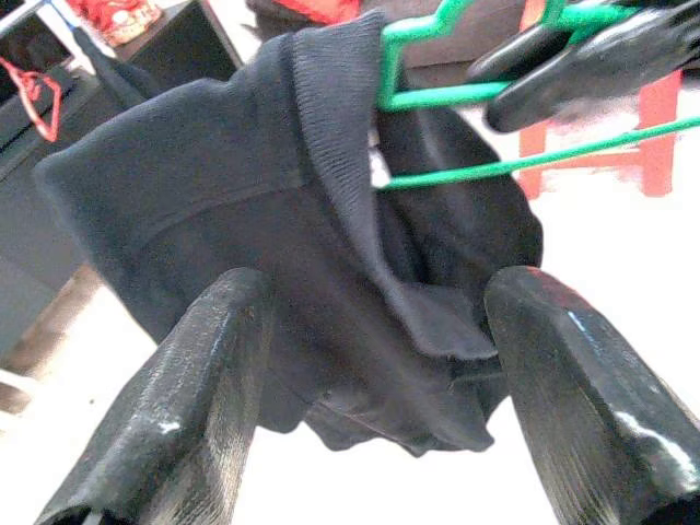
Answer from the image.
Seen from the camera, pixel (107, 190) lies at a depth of 6.2 inches.
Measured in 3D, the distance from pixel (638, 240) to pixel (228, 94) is 39.3 inches.
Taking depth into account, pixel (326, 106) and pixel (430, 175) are 3.2 inches apart.
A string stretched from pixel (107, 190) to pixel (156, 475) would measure 5.1 inches.
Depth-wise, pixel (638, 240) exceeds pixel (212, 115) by 30.4 inches.
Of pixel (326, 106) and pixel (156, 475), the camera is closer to pixel (156, 475).
